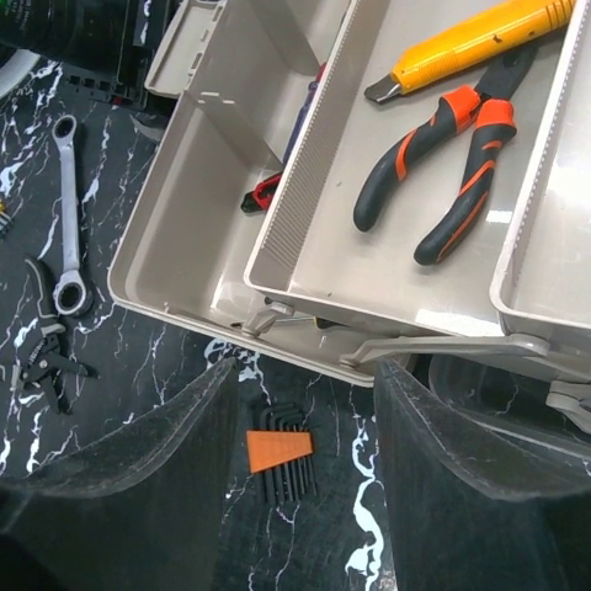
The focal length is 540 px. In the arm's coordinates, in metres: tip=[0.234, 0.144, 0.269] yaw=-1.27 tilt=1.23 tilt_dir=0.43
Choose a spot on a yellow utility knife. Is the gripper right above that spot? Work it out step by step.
Yellow utility knife: pixel (485, 30)
Where the gripper would land: (420, 436)
Error right in the picture: about 0.073 m
Error up in the picture: about 0.194 m
Picture right, in the arm's axes = (cos(yaw), sin(yaw)) = (cos(-1.27), sin(-1.27)) = (0.296, -0.955)
Picture up, in the arm's axes = (-sin(yaw), cos(yaw)) = (0.955, 0.296)
Move = error right * picture right + error up * picture up = 0.073 * (0.296, -0.955) + 0.194 * (0.955, 0.296) = (0.207, -0.012) m
Target = tip + move = (0.234, 0.144) + (0.207, -0.012) = (0.441, 0.132) m
Length of the move = sqrt(0.207^2 + (-0.012)^2) = 0.207 m
Lined up (within 0.02 m)? 0.207 >= 0.02, so no
